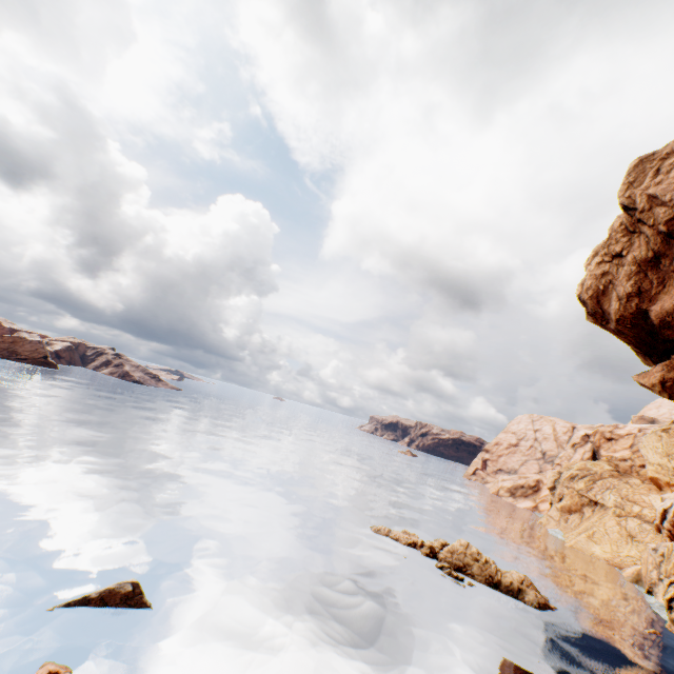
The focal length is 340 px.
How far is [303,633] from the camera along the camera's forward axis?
60.8 feet

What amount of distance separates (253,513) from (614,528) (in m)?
60.0

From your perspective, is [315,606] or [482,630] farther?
[482,630]

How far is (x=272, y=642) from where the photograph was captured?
17.2 meters

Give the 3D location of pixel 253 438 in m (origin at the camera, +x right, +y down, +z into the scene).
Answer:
(-19.11, 23.20, 76.94)

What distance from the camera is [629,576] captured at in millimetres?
45625

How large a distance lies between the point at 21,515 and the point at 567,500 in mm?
82954

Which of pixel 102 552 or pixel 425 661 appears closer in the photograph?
pixel 425 661

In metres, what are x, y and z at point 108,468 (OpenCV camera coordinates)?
(-23.70, 13.63, 35.03)

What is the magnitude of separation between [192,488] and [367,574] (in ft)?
65.6

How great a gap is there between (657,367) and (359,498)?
40.8m

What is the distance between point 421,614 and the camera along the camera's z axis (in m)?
23.6

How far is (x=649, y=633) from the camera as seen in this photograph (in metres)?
30.6

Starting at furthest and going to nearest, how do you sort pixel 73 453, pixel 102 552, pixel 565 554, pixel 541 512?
1. pixel 541 512
2. pixel 565 554
3. pixel 73 453
4. pixel 102 552

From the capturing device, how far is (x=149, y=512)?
2772cm

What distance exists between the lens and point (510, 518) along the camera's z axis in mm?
65438

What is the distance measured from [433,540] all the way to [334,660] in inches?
1056

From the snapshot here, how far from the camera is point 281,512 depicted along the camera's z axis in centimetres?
3591

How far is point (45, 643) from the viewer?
13836mm

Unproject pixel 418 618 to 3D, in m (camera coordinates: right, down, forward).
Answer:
(5.57, 19.21, 22.98)

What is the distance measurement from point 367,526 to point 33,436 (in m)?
39.5

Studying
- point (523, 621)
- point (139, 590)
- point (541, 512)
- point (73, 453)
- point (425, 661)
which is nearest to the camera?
point (139, 590)

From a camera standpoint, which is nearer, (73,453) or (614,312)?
(614,312)
